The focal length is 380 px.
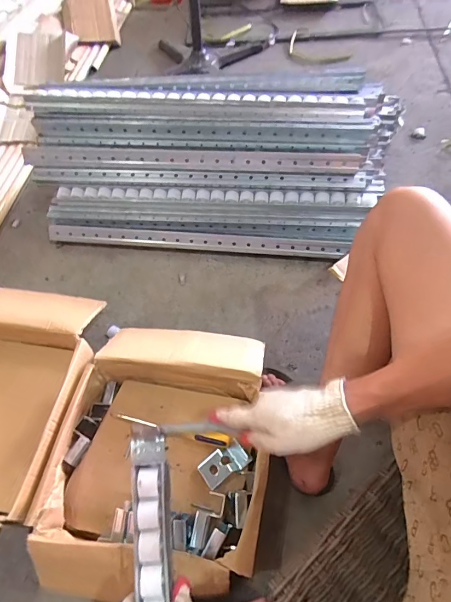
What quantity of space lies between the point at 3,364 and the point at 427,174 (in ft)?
3.93

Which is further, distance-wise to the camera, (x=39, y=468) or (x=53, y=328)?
(x=53, y=328)

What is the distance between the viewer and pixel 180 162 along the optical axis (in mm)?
929

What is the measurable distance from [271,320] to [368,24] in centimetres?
163.3

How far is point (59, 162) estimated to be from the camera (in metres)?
0.98

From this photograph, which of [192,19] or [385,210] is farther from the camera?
[192,19]

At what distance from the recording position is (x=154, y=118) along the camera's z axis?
0.95 metres

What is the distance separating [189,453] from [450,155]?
1135 millimetres

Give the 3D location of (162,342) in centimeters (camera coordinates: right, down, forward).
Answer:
(-12.5, 8.1, 73.5)

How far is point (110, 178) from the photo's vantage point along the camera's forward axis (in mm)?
971

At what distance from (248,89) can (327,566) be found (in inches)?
40.17

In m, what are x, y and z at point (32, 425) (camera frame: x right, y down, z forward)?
(-0.366, 0.236, 0.697)

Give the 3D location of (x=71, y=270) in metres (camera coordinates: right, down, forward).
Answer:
(-0.400, -0.079, 0.974)

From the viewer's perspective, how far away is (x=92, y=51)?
1803mm

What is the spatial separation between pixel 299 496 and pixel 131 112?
3.086 feet

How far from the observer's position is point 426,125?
1240mm

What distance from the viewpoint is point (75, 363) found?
0.68 metres

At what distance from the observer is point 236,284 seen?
36.11 inches

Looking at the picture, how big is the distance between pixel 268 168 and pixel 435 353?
63.6 cm

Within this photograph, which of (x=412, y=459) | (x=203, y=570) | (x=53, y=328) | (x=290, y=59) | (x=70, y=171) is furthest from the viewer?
(x=290, y=59)

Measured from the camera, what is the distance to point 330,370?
1.878ft

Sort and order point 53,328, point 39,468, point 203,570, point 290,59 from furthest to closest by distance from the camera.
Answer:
1. point 290,59
2. point 53,328
3. point 39,468
4. point 203,570

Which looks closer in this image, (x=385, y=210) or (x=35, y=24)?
(x=385, y=210)
